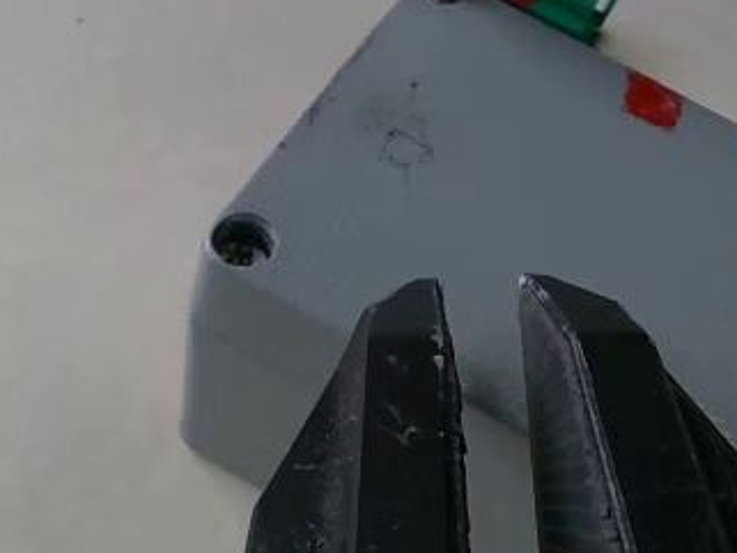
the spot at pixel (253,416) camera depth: 135 mm
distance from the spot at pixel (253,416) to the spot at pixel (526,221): 49 mm
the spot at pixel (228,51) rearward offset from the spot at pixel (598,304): 115 mm
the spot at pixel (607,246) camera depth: 126 mm
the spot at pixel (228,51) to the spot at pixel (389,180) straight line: 96 mm
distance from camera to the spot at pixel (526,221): 125 mm
